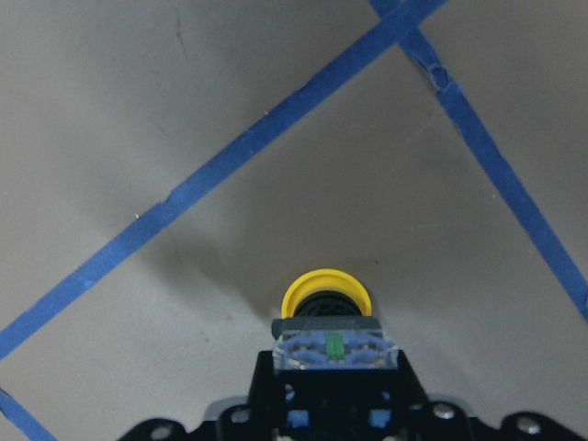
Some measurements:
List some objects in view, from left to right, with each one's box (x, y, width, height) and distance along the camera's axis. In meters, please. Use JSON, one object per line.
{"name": "blue tape strip", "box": [0, 390, 57, 51], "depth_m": 0.200}
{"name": "blue tape strip", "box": [0, 0, 445, 360], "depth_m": 0.171}
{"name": "blue tape strip", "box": [370, 0, 218, 321], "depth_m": 0.177}

